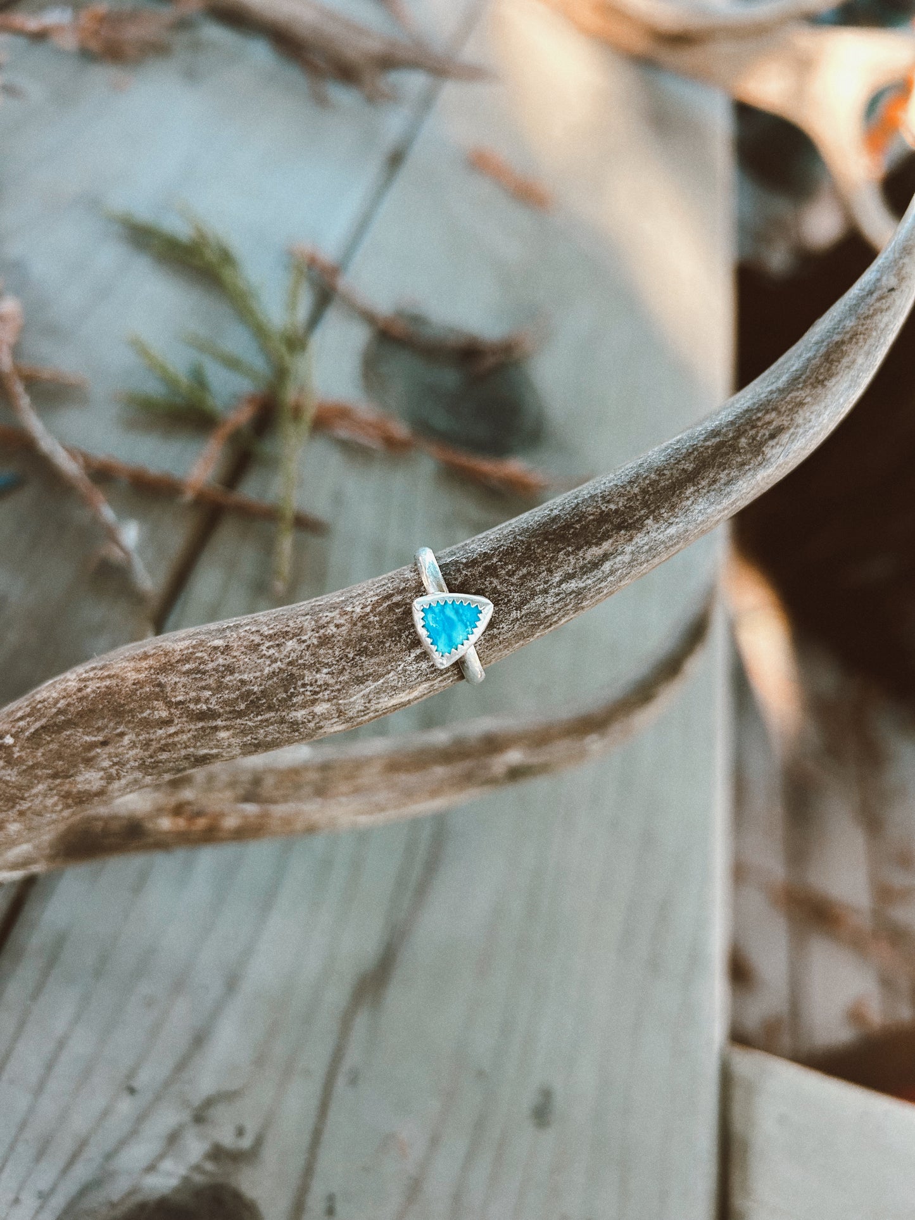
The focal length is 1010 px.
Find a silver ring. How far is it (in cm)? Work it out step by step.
Pixel: (449, 620)
Edge pixels: (420, 547), (473, 682)
Apparent span = sqrt((473 - 420)^2 + (682 - 547)^2) = 145 px
Real span ≈ 1.8 cm
Distance = focal length * real span / apparent span = 1010 * 1.8 / 145 = 12.5 cm
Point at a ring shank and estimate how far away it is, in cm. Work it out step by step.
Pixel: (441, 587)
Edge pixels: (420, 547), (479, 684)
Apparent span = sqrt((479 - 420)^2 + (684 - 547)^2) = 149 px
Real span ≈ 1.9 cm
Distance = focal length * real span / apparent span = 1010 * 1.9 / 149 = 12.9 cm
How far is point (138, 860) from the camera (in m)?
0.181
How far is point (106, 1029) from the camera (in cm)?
16.8
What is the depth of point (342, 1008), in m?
0.182
